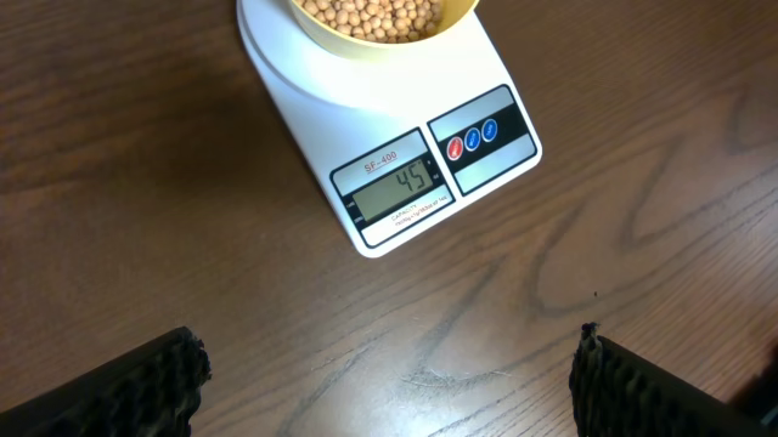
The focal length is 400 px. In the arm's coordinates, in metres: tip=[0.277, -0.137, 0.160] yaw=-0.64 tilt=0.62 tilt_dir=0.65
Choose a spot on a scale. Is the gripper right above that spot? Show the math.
Scale: pixel (411, 128)
Spot straight below the gripper: (340, 305)
Offset right in the image ≈ 0.040 m
Offset up in the image ≈ 0.113 m
Image right, in the arm's axes = (cos(yaw), sin(yaw)) = (cos(-0.64), sin(-0.64)) = (0.802, -0.597)
Image up, in the arm's axes = (-sin(yaw), cos(yaw)) = (0.597, 0.802)
Move = offset right · image right + offset up · image up = 0.040 · (0.802, -0.597) + 0.113 · (0.597, 0.802) = (0.100, 0.067) m
New position = tip + move = (0.277, -0.137) + (0.100, 0.067) = (0.377, -0.070) m
Distance to move = √(0.100² + 0.067²) = 0.120 m
Lined up (within 0.02 m)? 0.120 ≥ 0.02, so no
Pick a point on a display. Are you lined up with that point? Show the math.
Display: pixel (409, 181)
Spot straight below the gripper: (340, 305)
Offset right in the image ≈ 0.040 m
Offset up in the image ≈ 0.080 m
Image right, in the arm's axes = (cos(yaw), sin(yaw)) = (cos(-0.64), sin(-0.64)) = (0.802, -0.597)
Image up, in the arm's axes = (-sin(yaw), cos(yaw)) = (0.597, 0.802)
Move = offset right · image right + offset up · image up = 0.040 · (0.802, -0.597) + 0.080 · (0.597, 0.802) = (0.080, 0.040) m
New position = tip + move = (0.277, -0.137) + (0.080, 0.040) = (0.357, -0.097) m
Distance to move = √(0.080² + 0.040²) = 0.089 m
Lined up (within 0.02 m)? 0.089 ≥ 0.02, so no
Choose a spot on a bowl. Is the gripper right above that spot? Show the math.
Bowl: pixel (355, 49)
Spot straight below the gripper: (340, 305)
Offset right in the image ≈ -0.002 m
Offset up in the image ≈ 0.132 m
Image right, in the arm's axes = (cos(yaw), sin(yaw)) = (cos(-0.64), sin(-0.64)) = (0.802, -0.597)
Image up, in the arm's axes = (-sin(yaw), cos(yaw)) = (0.597, 0.802)
Move = offset right · image right + offset up · image up = -0.002 · (0.802, -0.597) + 0.132 · (0.597, 0.802) = (0.077, 0.107) m
New position = tip + move = (0.277, -0.137) + (0.077, 0.107) = (0.354, -0.030) m
Distance to move = √(0.077² + 0.107²) = 0.132 m
Lined up (within 0.02 m)? 0.132 ≥ 0.02, so no
